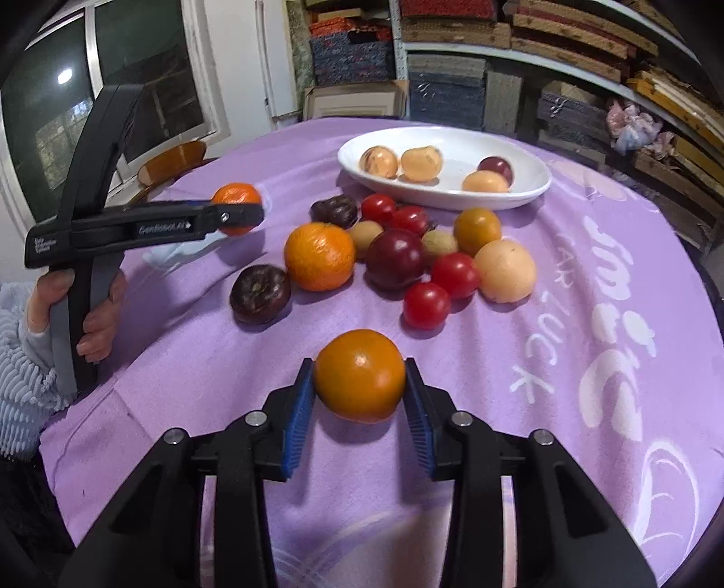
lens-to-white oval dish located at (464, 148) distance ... 35.6 cm
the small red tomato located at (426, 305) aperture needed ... 2.7 cm
